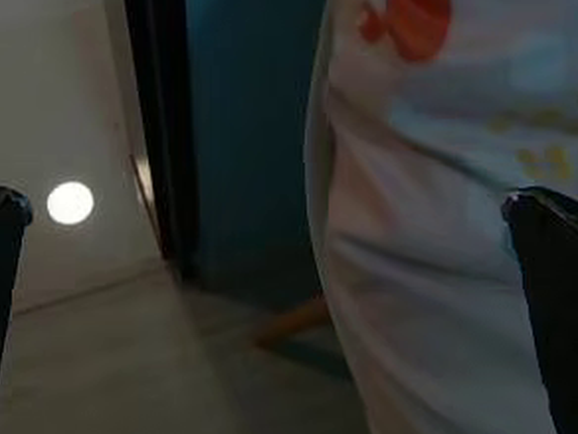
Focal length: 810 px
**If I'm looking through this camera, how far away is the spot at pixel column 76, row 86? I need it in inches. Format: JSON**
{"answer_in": 36.7}

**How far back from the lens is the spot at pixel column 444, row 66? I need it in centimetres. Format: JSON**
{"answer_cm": 27.4}

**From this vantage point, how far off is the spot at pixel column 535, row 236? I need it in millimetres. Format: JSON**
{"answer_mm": 109}

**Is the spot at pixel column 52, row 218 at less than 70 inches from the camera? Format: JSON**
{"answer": true}

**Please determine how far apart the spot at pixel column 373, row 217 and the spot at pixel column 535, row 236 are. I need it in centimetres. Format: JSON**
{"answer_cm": 20.7}

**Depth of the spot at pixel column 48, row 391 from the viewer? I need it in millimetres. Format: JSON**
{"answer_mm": 806}

